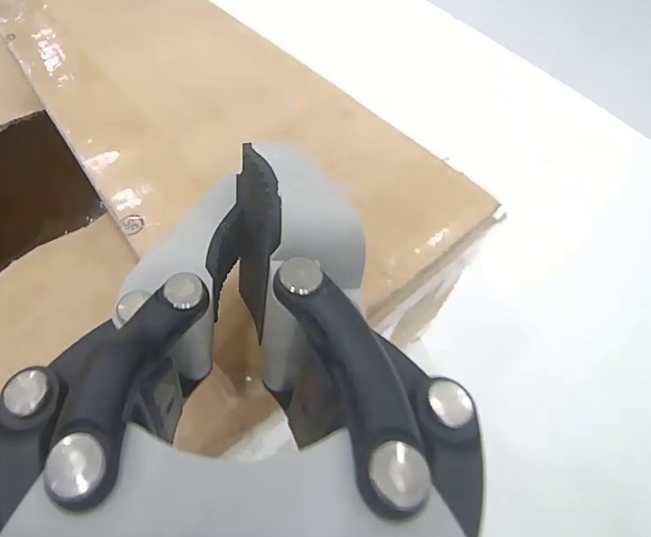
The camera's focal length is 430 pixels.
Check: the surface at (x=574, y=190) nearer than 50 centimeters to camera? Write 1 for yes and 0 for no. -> 1
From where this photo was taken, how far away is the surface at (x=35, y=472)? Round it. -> Maybe 6 centimeters.
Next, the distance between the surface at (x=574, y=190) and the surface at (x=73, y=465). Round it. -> 39 centimeters
